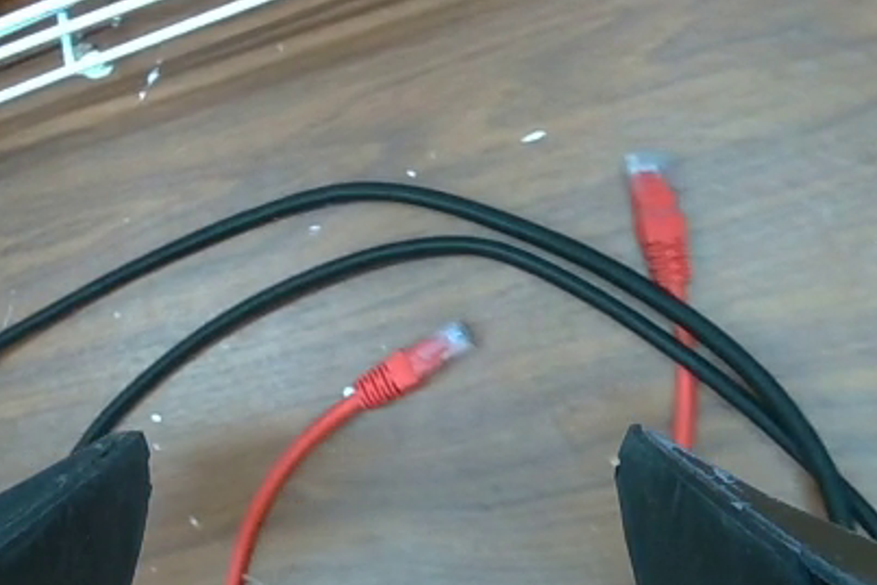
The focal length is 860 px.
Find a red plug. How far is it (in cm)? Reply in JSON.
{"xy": [405, 368], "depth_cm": 29.1}
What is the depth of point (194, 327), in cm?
32.8
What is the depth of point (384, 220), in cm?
30.4
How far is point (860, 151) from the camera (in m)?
0.256
